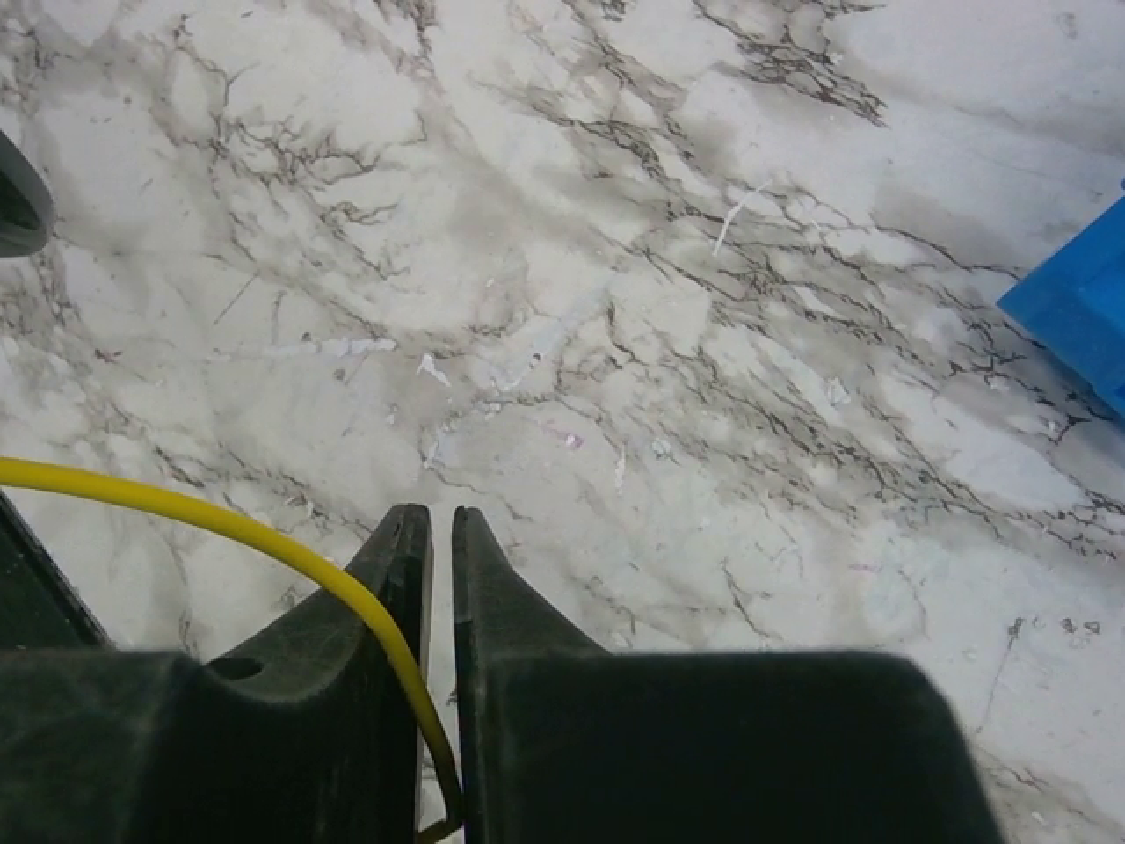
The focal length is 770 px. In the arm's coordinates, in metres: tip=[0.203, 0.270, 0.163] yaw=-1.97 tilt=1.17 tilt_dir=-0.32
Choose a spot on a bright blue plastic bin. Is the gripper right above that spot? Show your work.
Bright blue plastic bin: at (1108, 306)
Where the gripper would land: (526, 589)
Error right in the picture ≈ 0.183 m
Error up in the picture ≈ 0.074 m
Picture right, in the arm's axes = (cos(yaw), sin(yaw)) = (cos(-1.97), sin(-1.97)) = (-0.389, -0.921)
Picture up, in the arm's axes = (-sin(yaw), cos(yaw)) = (0.921, -0.389)
Move = error right × picture right + error up × picture up = 0.183 × (-0.389, -0.921) + 0.074 × (0.921, -0.389) = (-0.003, -0.197) m
Target = tip + move = (0.203, 0.270) + (-0.003, -0.197) = (0.200, 0.073) m
Distance to move = √((-0.003)² + (-0.197)²) = 0.197 m
Lined up (within 0.02 m)? 0.197 ≥ 0.02, so no
